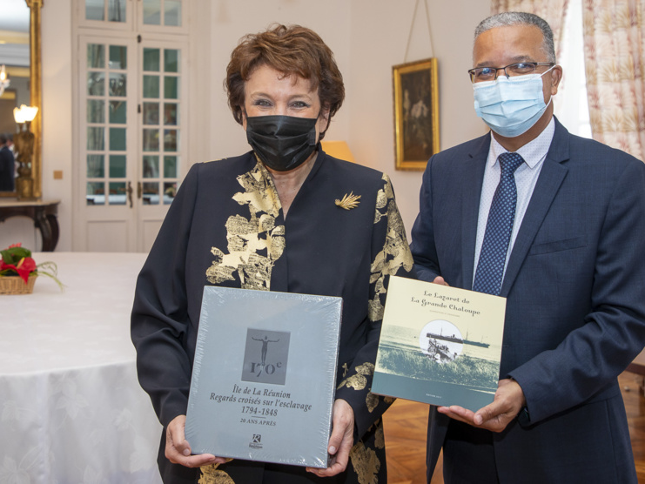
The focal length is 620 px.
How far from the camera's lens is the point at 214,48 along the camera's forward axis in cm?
756

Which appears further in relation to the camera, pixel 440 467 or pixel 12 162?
pixel 12 162

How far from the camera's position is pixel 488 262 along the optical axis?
1.57 m

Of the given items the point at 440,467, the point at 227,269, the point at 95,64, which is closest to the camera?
the point at 227,269

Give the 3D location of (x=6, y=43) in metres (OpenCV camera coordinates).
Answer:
(-3.48, -2.19, 6.80)

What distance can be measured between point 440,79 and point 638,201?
194 inches

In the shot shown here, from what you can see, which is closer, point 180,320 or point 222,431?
point 222,431

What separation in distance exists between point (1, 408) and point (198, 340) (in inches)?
44.1

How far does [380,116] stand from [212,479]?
6.47m

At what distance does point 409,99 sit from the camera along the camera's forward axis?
6.57m

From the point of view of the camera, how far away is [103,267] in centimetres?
391

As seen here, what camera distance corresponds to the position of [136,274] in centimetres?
370

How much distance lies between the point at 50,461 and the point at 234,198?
1.23 metres

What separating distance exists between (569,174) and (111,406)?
5.40 feet

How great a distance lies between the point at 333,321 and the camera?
1195 millimetres

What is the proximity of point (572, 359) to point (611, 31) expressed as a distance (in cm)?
364

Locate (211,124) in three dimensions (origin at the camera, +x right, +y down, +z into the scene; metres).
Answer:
(-1.37, -1.45, 7.67)

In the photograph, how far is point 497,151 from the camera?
5.52ft

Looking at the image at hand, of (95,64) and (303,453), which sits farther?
(95,64)

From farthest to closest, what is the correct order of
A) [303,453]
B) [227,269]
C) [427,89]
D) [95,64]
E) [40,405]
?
[95,64] → [427,89] → [40,405] → [227,269] → [303,453]

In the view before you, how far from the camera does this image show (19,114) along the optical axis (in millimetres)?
6774

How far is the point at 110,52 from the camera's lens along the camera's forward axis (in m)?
7.55

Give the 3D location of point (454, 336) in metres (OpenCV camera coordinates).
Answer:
(0.28, 0.20, 1.30)
